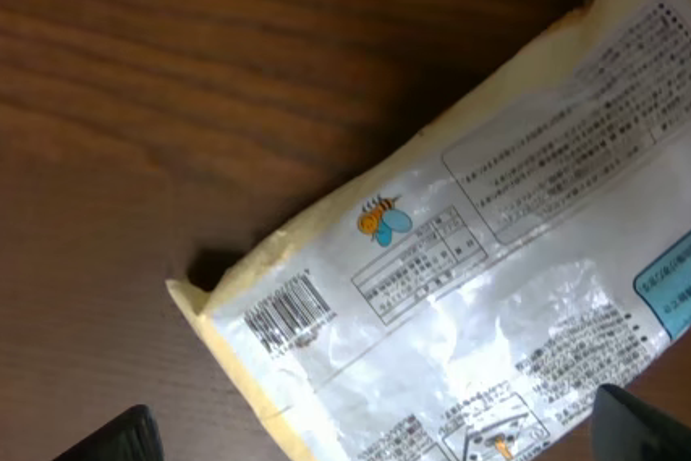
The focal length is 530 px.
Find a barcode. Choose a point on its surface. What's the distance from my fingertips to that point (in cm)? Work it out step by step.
Where the fingertips would meet: pixel (359, 446), depth ≈ 9.5 cm
Barcode: pixel (285, 319), depth ≈ 16.8 cm
Ahead = object depth − fingertip depth = 16.8 − 9.5 = 7.3 cm
Right of the fingertips ≈ -2.4 cm
Down from the fingertips ≈ -1.4 cm
Total distance = √(ahead² + right² + down²) = √(7.3² + (-2.4)² + (-1.4)²) = 7.8 cm
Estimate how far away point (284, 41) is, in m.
0.202
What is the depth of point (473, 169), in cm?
16.1
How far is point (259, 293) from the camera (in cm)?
16.9
